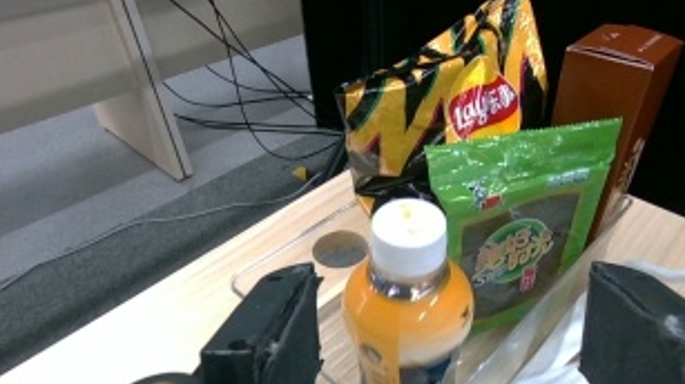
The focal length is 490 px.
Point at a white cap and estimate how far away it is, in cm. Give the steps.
Position in the image: (407, 244)
Edges: (408, 199), (408, 277)
Apparent size = 277 - 199 = 78 px
True size: about 3.2 cm
Depth = focal length * true size / apparent size = 490 * 3.2 / 78 = 20.1 cm
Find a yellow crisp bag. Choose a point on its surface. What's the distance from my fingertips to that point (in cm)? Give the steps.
Where the fingertips would meet: at (453, 294), depth: about 11.4 cm
Yellow crisp bag: at (462, 92), depth: about 28.5 cm
Ahead = object depth - fingertip depth = 28.5 - 11.4 = 17.1 cm
Right of the fingertips: about 2.0 cm
Down from the fingertips: about -10.7 cm
Straight-line distance = sqrt(ahead^2 + right^2 + down^2) = sqrt(17.1^2 + 2.0^2 + (-10.7)^2) = 20.3 cm
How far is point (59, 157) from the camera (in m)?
1.701
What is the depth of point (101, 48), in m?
1.243
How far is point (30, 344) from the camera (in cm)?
114.8
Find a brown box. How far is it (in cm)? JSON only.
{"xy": [621, 61], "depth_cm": 26.1}
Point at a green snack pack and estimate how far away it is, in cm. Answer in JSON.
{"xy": [516, 181], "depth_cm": 27.2}
